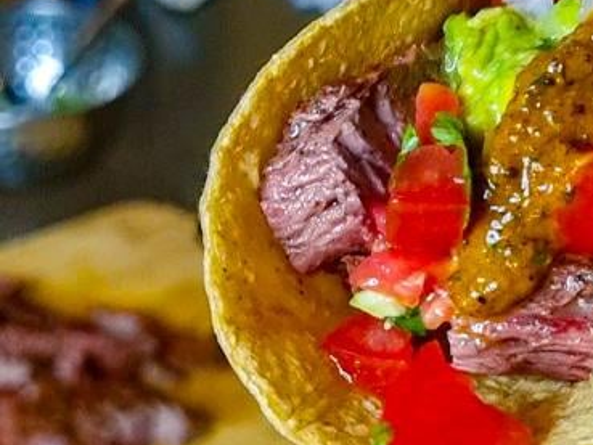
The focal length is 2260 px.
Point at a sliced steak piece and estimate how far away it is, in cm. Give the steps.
Location: (331, 172)
Opposite edges: (293, 265), (375, 73)
Apparent span = √((375 - 293)² + (265 - 73)²) = 209 px
True span ≈ 4.0 cm
Distance from the camera = focal length · true span / apparent span = 2260 · 4.0 / 209 = 43.3 cm
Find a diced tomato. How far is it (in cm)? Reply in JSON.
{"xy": [449, 423], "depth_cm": 40.8}
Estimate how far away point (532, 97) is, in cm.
41.4
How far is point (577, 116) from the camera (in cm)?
41.0
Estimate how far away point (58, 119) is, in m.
0.660
